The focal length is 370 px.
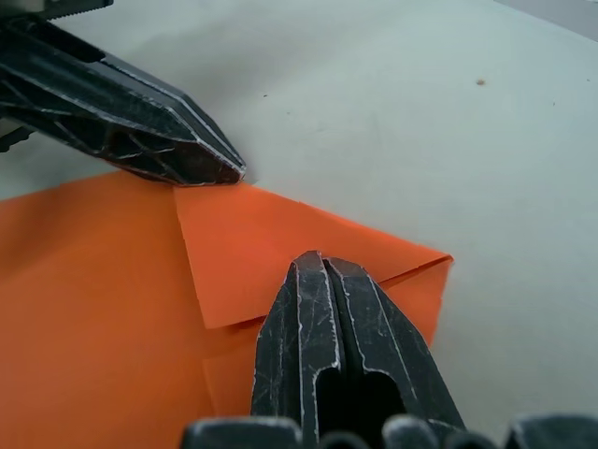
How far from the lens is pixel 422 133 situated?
0.445 ft

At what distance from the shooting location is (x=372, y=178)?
0.125 meters

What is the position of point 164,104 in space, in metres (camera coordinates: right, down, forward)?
(-0.038, -0.033, 0.103)

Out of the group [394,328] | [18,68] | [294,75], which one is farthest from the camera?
[294,75]

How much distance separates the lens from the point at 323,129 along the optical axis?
5.41 inches

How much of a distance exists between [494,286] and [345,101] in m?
0.088

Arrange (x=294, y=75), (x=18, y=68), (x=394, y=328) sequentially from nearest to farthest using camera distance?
(x=394, y=328), (x=18, y=68), (x=294, y=75)

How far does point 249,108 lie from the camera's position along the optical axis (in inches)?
5.69

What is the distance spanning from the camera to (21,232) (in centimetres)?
11.4

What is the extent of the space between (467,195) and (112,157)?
0.111 metres

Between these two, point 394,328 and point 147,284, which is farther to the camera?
point 147,284

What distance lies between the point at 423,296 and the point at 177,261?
7.1cm

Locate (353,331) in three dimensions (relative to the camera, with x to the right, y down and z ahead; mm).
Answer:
(9, 19, 63)

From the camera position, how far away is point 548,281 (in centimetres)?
10.2

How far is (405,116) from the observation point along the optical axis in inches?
5.55

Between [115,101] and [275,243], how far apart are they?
0.059m

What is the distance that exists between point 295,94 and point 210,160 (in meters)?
0.055

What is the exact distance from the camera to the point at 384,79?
0.153 m

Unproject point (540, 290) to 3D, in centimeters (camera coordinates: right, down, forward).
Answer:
(6.7, 1.9, 10.1)

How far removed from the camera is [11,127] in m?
0.112

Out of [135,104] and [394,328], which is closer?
[394,328]
